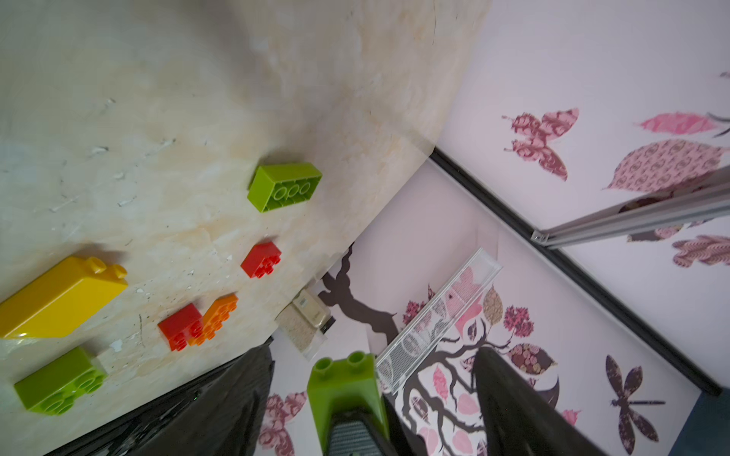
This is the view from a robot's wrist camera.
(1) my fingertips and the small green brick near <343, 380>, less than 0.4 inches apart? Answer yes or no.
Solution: No
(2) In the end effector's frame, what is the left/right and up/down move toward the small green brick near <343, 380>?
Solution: Left by 0.4 inches; down by 0.9 inches
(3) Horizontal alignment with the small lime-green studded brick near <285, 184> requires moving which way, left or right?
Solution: Left
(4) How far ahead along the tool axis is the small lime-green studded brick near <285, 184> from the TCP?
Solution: 5.8 inches
